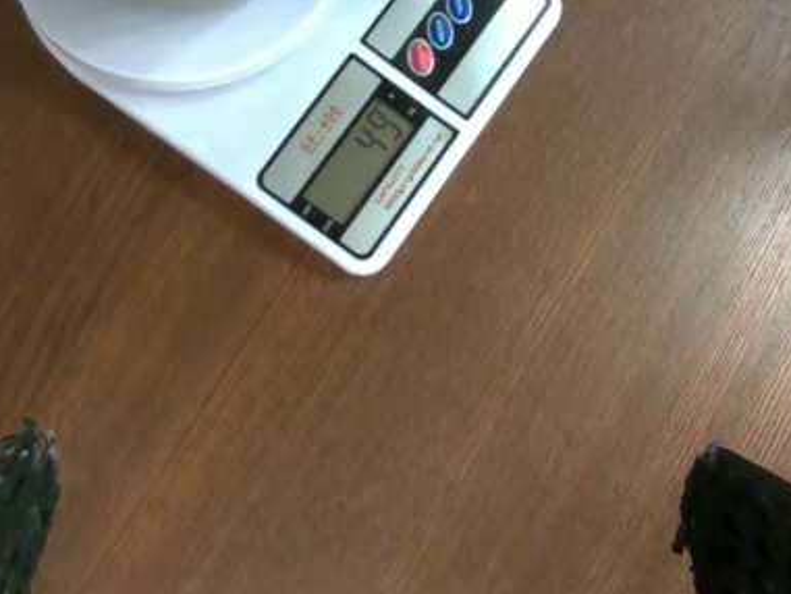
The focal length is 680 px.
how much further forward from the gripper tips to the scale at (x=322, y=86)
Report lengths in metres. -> 0.208 meters along the approach axis.
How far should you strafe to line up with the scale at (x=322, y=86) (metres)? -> I'd say 0.024 meters to the left.
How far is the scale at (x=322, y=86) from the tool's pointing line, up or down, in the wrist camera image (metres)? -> You need 0.007 meters up.
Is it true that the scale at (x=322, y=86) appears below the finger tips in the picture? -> No.
